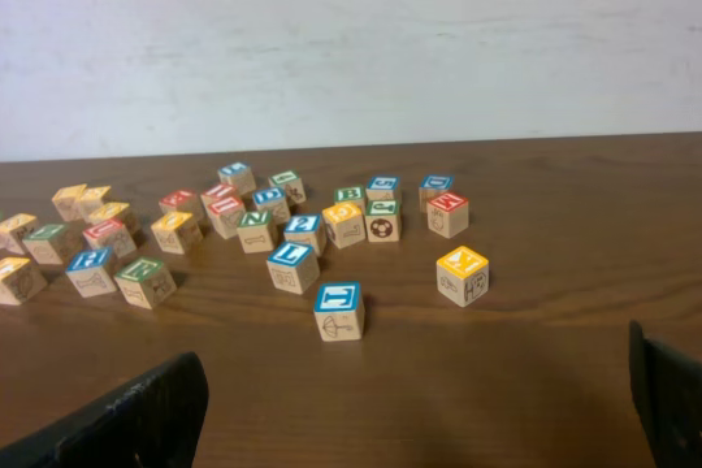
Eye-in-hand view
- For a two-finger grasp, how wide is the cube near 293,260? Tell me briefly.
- roughly 42 millimeters
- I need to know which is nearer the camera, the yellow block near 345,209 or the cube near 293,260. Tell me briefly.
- That's the cube.
